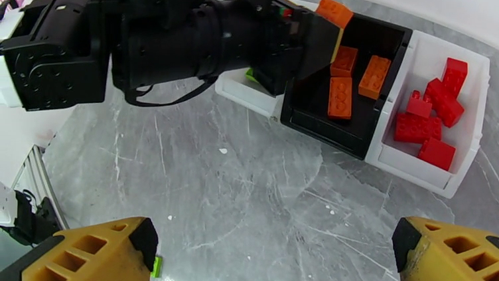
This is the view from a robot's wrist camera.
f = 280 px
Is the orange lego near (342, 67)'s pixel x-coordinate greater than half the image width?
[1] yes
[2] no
[1]
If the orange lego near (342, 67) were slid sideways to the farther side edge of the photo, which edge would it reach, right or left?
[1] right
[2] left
[2]
